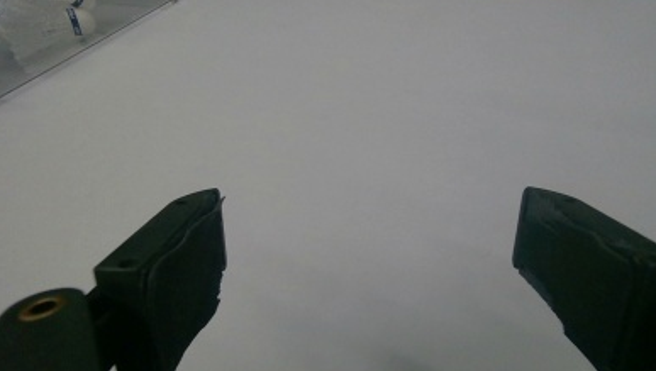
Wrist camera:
### Between the shuttlecock at (39,14) and the tray at (107,17), how much farther out is the latter in mm? Just the number.
87

### What distance is the surface at (148,180) from the camera at in mm? Just the number.
222

### How far off is the surface at (158,268) from whoever took this picture in mm? Just the number.
65

### How far does the camera sit from the surface at (134,287) in mm? Just the number.
62

### What is the depth value of the surface at (158,171) in mm? Just the number.
227

### Can you tell how far the surface at (638,246) is from the camera in mm? Just the number.
64

